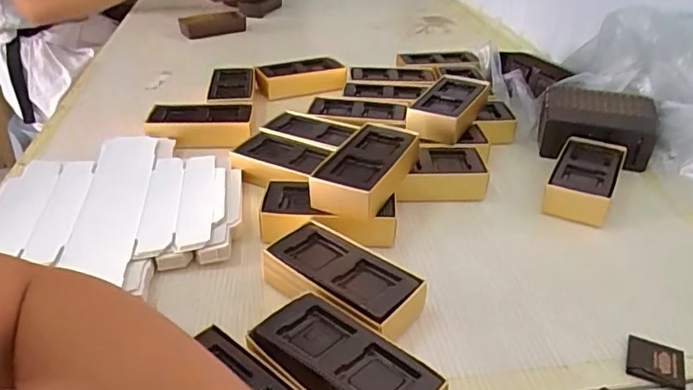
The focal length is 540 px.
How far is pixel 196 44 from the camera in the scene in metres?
1.018

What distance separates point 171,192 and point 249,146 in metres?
0.095

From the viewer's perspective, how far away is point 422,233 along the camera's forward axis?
0.476 meters

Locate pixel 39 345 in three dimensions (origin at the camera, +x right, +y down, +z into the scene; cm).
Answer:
(-15.7, 7.7, 27.6)

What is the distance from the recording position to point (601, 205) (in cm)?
46.9

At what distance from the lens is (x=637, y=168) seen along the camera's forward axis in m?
0.569

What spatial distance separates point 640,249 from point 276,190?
32.0 cm

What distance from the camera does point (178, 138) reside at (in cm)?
60.6

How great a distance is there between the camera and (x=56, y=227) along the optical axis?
53.7 cm

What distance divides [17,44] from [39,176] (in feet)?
3.132

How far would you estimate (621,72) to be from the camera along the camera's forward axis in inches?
23.72

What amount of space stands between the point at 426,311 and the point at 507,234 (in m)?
0.139

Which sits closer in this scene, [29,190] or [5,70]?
[29,190]

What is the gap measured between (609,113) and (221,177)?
417mm

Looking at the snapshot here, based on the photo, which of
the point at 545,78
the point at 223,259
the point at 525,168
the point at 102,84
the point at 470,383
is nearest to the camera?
the point at 470,383

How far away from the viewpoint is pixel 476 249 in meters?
0.459

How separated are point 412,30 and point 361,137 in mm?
626

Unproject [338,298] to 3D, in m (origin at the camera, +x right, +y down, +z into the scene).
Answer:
(-0.005, 0.069, 0.360)

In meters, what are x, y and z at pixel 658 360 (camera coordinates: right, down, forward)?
(0.205, 0.109, 0.351)

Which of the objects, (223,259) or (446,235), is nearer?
(223,259)

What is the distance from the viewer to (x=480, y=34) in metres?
1.003

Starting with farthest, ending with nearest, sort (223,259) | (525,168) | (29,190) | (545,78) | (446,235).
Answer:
(545,78), (525,168), (29,190), (446,235), (223,259)

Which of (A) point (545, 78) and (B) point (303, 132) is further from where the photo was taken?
(A) point (545, 78)
